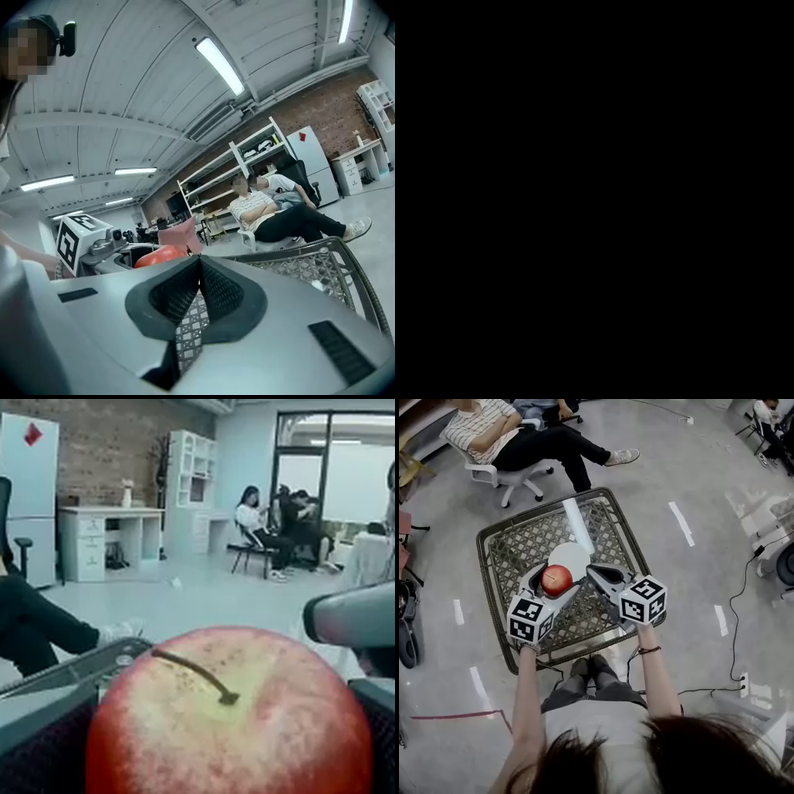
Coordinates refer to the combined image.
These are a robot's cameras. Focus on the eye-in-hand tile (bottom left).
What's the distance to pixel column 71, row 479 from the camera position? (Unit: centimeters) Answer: 292.3 centimeters
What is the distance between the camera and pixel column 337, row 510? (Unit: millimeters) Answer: 4165 millimeters
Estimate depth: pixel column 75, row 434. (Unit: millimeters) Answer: 2756 millimeters
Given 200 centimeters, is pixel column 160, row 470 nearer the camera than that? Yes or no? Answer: no
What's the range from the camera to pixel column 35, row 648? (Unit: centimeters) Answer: 90.6 centimeters
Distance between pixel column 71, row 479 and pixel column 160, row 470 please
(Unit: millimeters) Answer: 1437 millimeters
